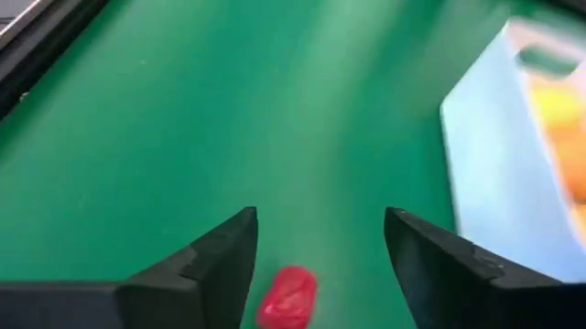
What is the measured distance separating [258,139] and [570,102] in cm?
26.3

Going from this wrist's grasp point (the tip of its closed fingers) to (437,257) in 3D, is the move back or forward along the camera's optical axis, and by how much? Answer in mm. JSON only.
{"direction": "back", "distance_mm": 36}

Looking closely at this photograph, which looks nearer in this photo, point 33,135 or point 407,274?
point 407,274

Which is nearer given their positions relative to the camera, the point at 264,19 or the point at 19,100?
the point at 19,100

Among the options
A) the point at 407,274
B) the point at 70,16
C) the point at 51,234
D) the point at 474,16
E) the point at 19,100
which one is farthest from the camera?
the point at 474,16

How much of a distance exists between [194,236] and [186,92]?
10.7 cm

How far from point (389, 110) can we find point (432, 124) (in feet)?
0.14

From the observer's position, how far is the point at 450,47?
0.33 meters

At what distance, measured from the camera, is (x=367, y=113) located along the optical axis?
251 mm

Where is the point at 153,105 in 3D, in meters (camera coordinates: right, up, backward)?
(-0.099, 0.043, -0.205)

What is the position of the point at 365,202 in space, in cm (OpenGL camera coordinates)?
(5.0, -2.5, -21.0)

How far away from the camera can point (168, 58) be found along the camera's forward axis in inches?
8.94

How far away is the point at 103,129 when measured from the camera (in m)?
0.19

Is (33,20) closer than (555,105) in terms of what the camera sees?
Yes

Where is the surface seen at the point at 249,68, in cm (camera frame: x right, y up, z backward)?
(-3.8, 8.2, -24.3)

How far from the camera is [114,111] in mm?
195

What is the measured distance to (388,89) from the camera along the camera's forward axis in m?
0.27

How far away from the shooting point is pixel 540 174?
15.9cm

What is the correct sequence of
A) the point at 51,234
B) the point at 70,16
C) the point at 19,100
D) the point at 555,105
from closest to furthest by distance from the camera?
the point at 51,234, the point at 19,100, the point at 70,16, the point at 555,105

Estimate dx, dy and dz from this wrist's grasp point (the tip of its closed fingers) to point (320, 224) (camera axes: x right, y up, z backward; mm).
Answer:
(6, -18, -84)

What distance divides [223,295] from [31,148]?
0.18 metres

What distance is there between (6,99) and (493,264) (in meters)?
0.25

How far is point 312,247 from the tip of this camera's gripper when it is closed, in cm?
8.2

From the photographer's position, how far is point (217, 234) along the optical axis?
81 millimetres

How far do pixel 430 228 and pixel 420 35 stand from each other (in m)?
0.31

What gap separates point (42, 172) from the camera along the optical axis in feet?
0.55

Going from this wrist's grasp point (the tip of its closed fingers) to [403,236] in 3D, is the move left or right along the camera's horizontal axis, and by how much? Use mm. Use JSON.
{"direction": "right", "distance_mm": 23}
